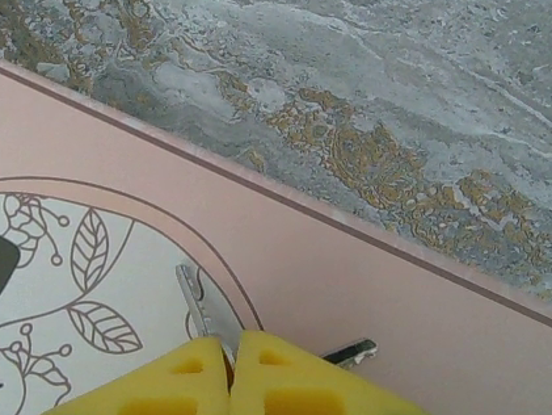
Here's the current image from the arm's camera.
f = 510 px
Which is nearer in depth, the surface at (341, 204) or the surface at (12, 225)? the surface at (12, 225)
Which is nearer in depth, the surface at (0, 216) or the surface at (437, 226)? the surface at (0, 216)
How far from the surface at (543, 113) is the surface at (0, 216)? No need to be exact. 190 mm
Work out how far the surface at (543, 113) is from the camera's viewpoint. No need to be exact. 201 mm
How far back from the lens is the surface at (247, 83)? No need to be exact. 207 mm
